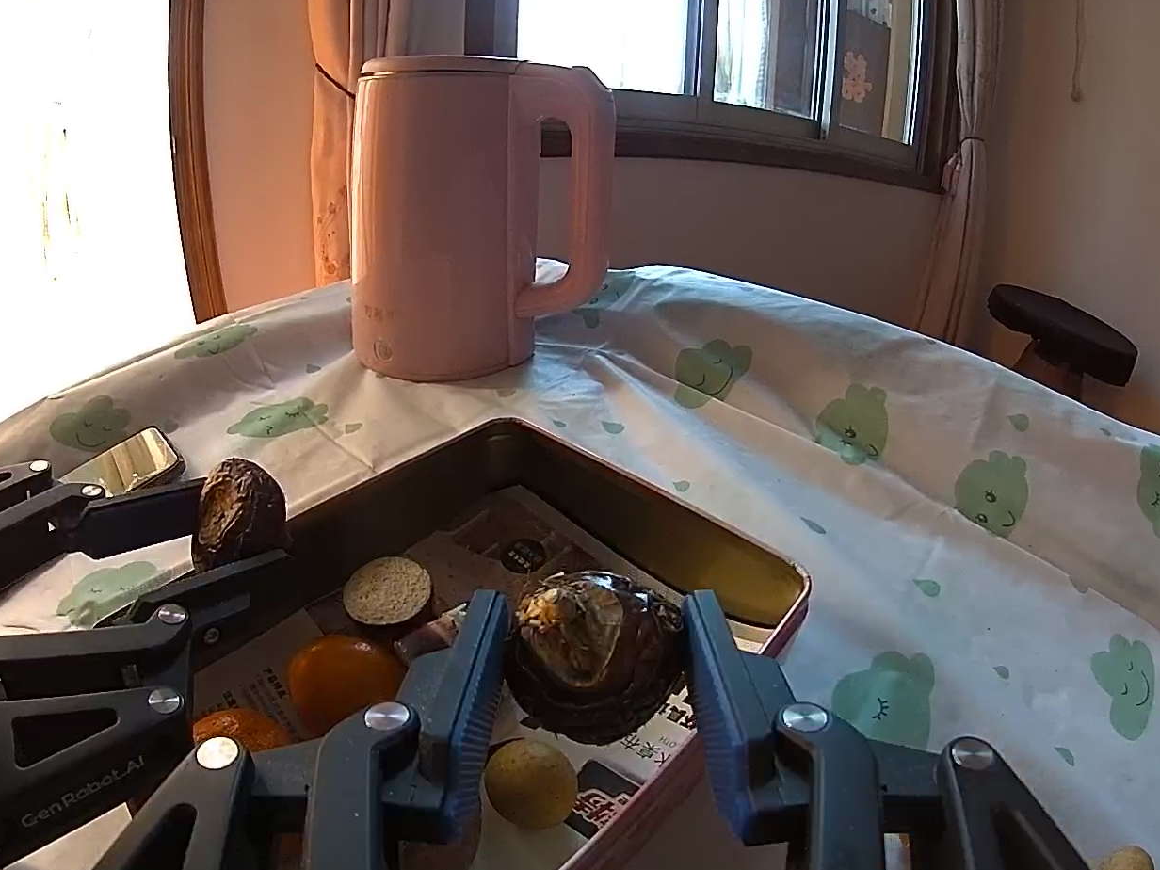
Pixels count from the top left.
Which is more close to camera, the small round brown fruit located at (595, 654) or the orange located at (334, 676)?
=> The small round brown fruit.
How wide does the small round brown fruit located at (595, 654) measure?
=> Approximately 3.4 cm.
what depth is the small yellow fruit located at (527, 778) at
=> Approximately 13.7 cm.
